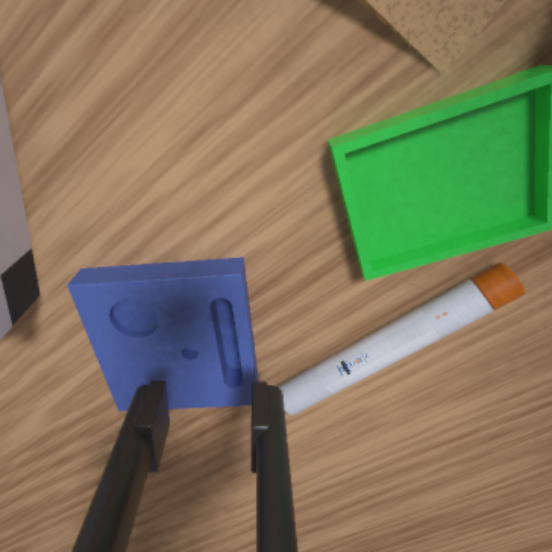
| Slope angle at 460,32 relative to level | 12° |
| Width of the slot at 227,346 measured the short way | 10 mm |
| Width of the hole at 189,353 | 8 mm |
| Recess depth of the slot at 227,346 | 13 mm |
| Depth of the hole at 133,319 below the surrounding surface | 5 mm |
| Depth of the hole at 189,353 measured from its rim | 6 mm |
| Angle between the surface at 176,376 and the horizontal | 0° |
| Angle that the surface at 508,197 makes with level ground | 0° |
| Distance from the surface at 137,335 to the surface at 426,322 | 128 mm |
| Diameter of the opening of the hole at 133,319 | 21 mm |
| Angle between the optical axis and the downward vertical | 31° |
